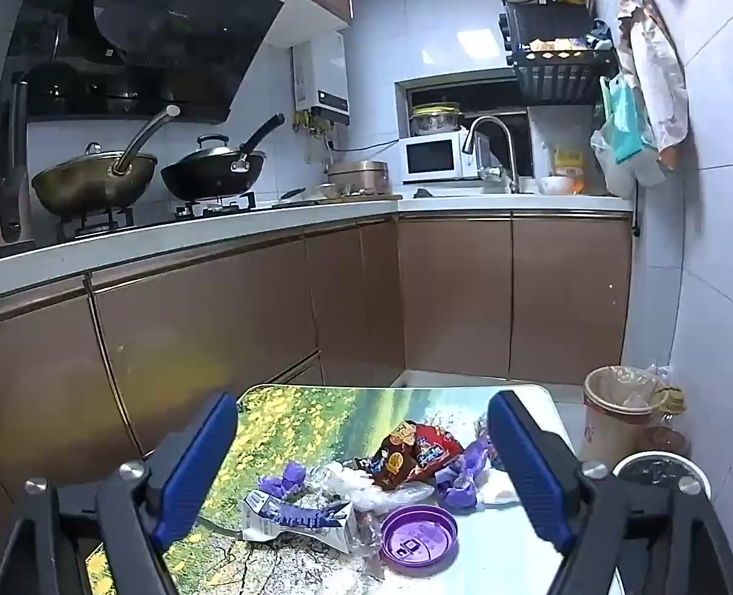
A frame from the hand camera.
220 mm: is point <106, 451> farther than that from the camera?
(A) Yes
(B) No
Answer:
(A)
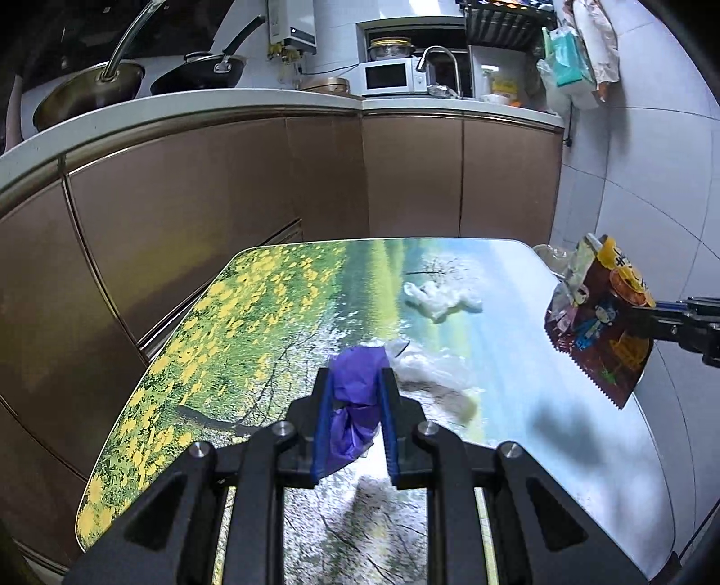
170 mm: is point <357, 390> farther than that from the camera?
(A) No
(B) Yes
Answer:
(A)
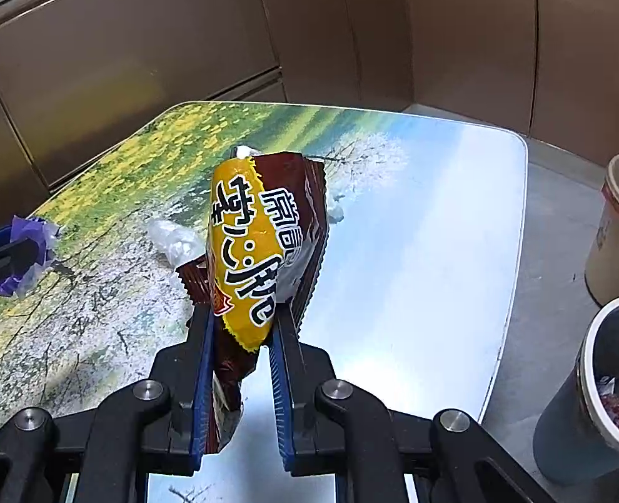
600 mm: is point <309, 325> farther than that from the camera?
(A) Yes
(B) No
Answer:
(B)
